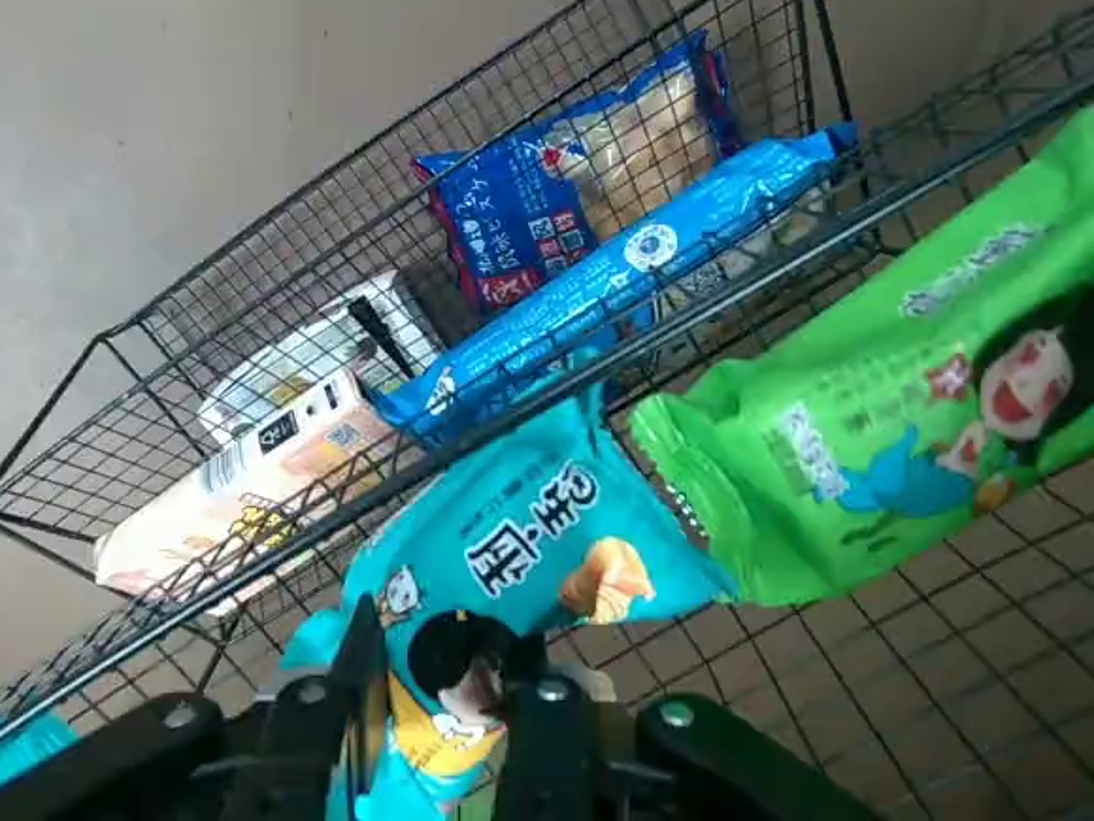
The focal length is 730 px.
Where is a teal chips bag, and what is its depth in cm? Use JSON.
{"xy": [529, 540], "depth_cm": 13.3}
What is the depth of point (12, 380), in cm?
52.6
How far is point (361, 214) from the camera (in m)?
0.494
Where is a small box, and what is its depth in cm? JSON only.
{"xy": [248, 484], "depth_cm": 32.7}
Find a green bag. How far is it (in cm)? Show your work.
Position in the image: (906, 406)
Endpoints: (862, 285), (1005, 501)
Apparent size = sqrt((1005 - 862)**2 + (501 - 285)**2) = 259 px
Actual size ~ 4.8 cm
Depth = focal length * actual size / apparent size = 730 * 4.8 / 259 = 13.5 cm
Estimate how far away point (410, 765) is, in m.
0.140
